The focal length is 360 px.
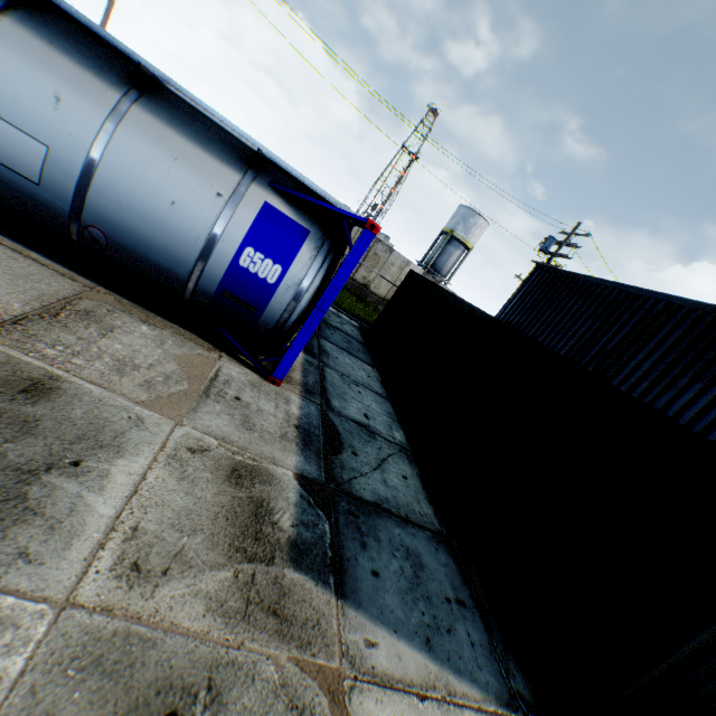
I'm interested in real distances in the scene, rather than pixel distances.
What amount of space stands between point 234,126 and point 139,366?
3.31 meters

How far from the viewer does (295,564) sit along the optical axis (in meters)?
3.27

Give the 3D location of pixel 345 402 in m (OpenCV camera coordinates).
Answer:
(-0.26, 0.88, 7.12)

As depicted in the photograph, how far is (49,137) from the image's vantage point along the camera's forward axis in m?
4.38

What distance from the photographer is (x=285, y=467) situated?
436 centimetres

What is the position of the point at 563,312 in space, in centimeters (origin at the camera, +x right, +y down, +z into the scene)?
(680, -150, 1185)

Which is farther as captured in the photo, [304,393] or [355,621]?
[304,393]

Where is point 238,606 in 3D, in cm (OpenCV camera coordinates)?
(-89, 186, 267)

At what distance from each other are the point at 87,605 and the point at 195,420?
211 centimetres

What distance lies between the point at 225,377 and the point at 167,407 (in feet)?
4.25

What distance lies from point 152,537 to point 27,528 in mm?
754

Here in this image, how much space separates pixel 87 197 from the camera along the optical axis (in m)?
4.69

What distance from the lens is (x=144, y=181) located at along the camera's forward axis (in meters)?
4.69

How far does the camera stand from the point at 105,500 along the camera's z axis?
275cm

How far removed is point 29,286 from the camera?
14.4ft

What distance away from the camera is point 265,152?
4844 mm

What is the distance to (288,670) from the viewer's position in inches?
98.6

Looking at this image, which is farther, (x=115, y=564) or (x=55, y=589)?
(x=115, y=564)

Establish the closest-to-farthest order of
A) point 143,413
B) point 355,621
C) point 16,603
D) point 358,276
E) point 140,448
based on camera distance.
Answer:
point 16,603
point 355,621
point 140,448
point 143,413
point 358,276

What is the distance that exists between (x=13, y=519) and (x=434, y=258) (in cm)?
4152

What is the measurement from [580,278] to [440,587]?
37.6 feet

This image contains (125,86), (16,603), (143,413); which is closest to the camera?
(16,603)

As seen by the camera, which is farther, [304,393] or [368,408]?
[368,408]
